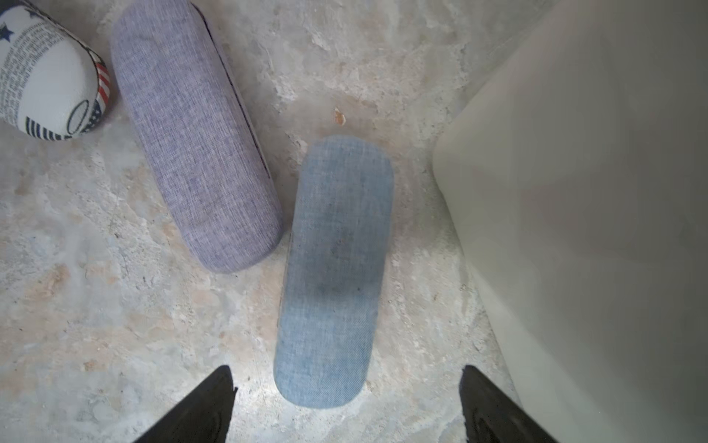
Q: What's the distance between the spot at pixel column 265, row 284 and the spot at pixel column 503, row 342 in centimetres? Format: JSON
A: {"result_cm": 17.6}
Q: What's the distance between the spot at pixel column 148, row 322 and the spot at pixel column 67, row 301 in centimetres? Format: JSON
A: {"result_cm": 5.7}
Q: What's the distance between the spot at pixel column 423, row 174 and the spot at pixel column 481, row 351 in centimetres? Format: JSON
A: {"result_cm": 13.4}
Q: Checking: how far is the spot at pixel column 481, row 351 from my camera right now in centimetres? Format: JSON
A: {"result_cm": 19.2}
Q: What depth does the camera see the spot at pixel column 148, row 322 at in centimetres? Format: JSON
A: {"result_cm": 17.9}
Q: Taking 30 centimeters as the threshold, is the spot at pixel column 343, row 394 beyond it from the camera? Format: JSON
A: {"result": false}
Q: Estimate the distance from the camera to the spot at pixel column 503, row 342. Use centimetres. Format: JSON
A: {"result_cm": 17.6}
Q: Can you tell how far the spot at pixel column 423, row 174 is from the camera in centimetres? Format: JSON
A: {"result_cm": 18.7}
